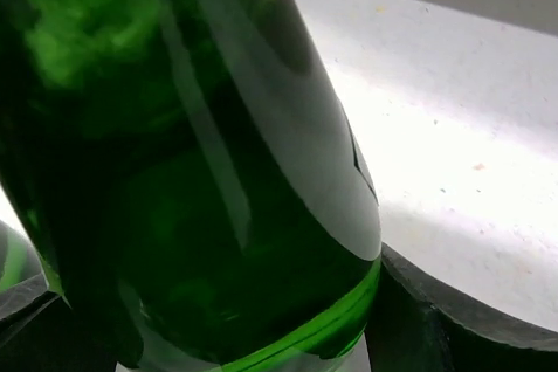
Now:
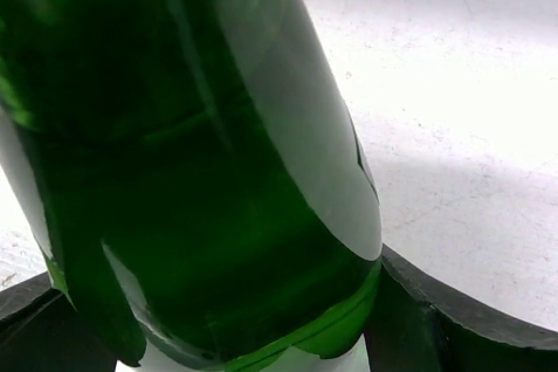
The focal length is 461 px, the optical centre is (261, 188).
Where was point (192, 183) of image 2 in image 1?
moved
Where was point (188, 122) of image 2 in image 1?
moved
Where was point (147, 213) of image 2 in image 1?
moved
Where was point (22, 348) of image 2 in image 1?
on the gripper
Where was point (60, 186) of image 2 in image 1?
moved
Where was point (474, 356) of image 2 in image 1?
on the gripper
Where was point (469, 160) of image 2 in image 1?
out of view
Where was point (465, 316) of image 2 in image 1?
on the gripper
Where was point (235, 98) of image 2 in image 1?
moved
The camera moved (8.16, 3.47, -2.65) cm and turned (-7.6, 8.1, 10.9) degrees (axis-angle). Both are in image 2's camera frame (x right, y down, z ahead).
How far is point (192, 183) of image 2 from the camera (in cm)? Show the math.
Same point in image 1: it moved, so can't triangulate
Estimated depth ≈ 6.7 cm
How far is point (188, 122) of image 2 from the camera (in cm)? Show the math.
Same point in image 1: it moved, so can't triangulate
Estimated depth ≈ 6.3 cm
